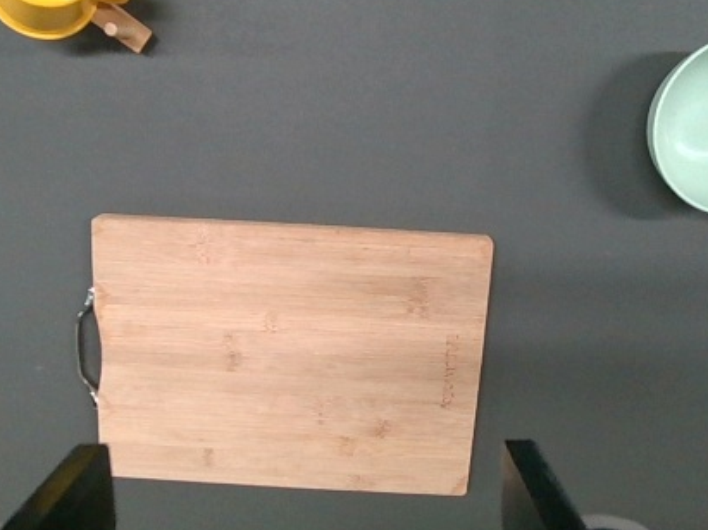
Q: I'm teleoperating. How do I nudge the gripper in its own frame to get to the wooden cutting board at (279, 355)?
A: It's 5.2 centimeters to the left, 7.8 centimeters down and 40.1 centimeters forward.
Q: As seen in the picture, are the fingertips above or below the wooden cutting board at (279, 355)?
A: The fingertips appear below the wooden cutting board at (279, 355) in the picture.
